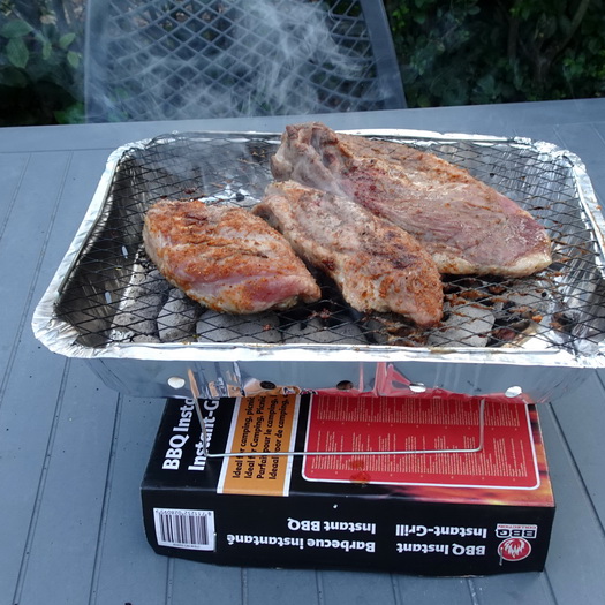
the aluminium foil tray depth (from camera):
47.0 cm
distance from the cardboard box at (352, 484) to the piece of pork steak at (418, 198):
18.2 cm
